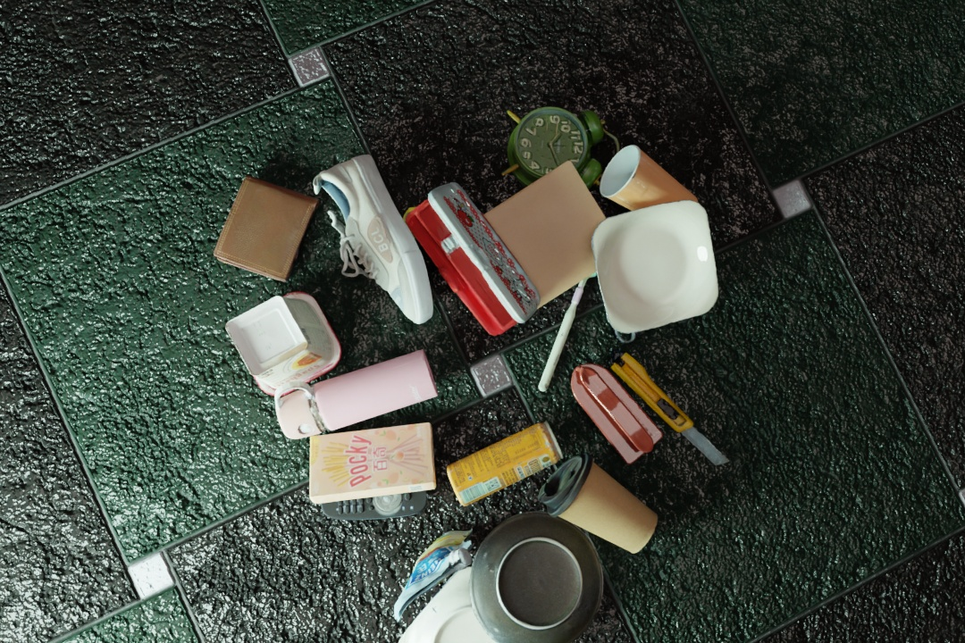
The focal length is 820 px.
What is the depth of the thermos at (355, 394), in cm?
105.6
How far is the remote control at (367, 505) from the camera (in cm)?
106.9
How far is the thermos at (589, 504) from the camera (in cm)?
106.8
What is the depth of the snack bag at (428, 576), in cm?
98.6
